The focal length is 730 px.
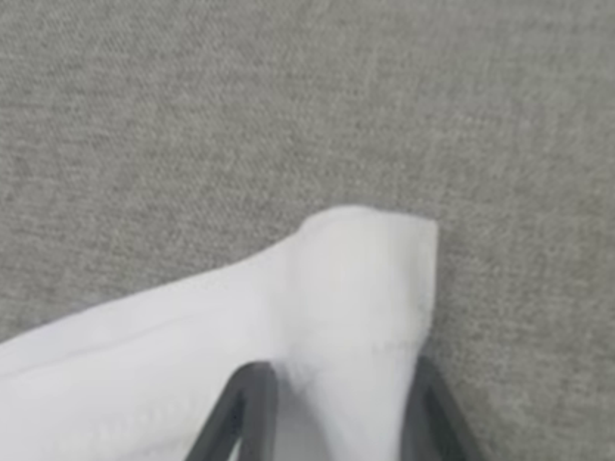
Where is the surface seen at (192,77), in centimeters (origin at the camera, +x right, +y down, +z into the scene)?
(-1.8, -2.4, 11.9)

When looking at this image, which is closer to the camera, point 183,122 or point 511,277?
point 511,277

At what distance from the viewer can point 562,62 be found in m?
0.101

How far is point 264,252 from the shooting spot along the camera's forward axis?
0.336 ft

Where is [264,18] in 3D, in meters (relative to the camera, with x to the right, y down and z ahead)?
(-0.006, -0.033, 0.119)

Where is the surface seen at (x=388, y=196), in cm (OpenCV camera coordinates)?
(1.1, -0.5, 10.1)

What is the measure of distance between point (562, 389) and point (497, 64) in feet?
0.152

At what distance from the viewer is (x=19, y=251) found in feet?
0.378

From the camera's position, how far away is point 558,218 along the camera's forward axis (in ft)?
0.303

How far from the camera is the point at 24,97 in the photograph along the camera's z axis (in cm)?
12.8

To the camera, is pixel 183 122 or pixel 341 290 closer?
pixel 341 290

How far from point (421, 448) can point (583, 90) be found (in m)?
0.054

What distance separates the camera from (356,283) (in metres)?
0.091

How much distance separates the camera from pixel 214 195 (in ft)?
0.357

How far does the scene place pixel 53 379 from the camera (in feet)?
0.336

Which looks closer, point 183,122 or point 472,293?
point 472,293

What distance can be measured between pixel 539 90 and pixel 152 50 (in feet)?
0.203

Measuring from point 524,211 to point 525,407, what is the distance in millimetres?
25

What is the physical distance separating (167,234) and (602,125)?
0.062 metres

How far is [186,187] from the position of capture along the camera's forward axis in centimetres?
11.1

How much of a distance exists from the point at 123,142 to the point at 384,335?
5.5 cm
